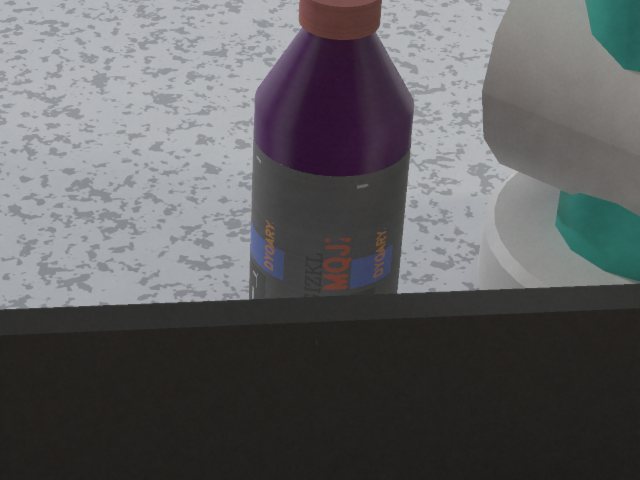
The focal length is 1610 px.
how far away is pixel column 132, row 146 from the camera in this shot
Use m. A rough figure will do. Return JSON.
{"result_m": 0.78}
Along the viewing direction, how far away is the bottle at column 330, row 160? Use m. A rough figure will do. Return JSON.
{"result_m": 0.59}
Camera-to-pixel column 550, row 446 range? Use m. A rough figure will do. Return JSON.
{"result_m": 0.42}
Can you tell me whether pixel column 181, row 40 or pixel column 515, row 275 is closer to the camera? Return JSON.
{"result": "pixel column 515, row 275"}
